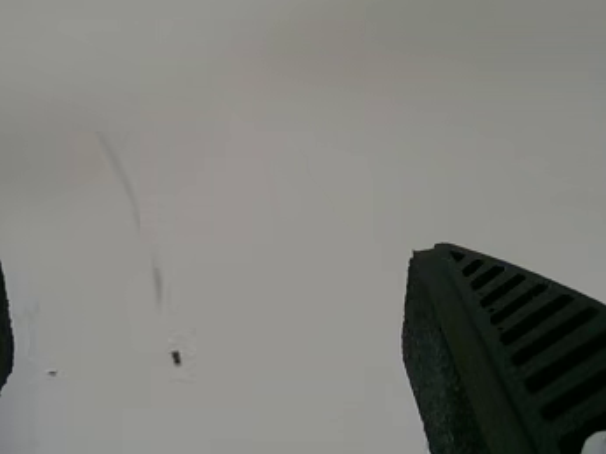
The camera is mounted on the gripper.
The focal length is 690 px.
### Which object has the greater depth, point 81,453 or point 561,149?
Seen from the camera, of point 81,453 and point 561,149 the further one is point 561,149.

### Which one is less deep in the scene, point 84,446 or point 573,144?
The nearer to the camera, of point 84,446 and point 573,144, is point 84,446.

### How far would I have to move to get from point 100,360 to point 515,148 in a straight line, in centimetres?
The distance of point 100,360 from point 515,148 is about 22.7 cm.

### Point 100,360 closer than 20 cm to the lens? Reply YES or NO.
NO.

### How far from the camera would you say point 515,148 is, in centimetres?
The estimated depth of point 515,148 from the camera is 34.9 cm.

